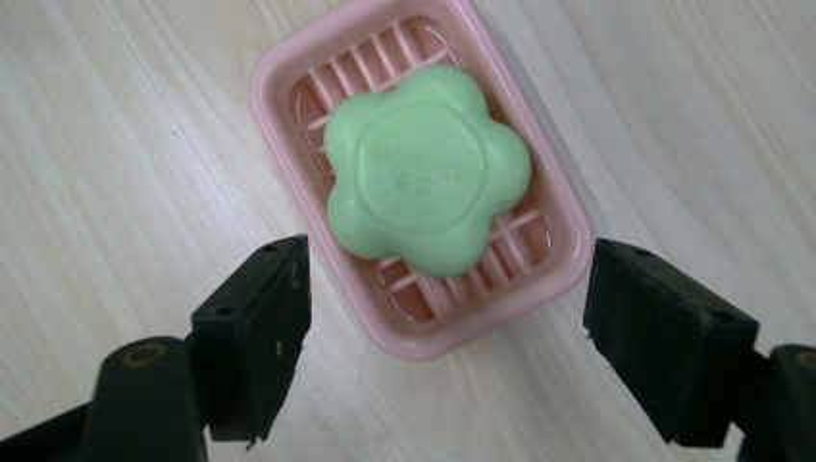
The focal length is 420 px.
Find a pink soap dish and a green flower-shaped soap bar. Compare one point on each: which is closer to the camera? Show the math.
Pink soap dish: at (414, 25), depth ≈ 16.6 cm
Green flower-shaped soap bar: at (432, 164), depth ≈ 12.1 cm
Depths: 12.1 < 16.6
Answer: green flower-shaped soap bar
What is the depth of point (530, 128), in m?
0.138
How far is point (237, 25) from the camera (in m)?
0.178
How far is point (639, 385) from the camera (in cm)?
7.9
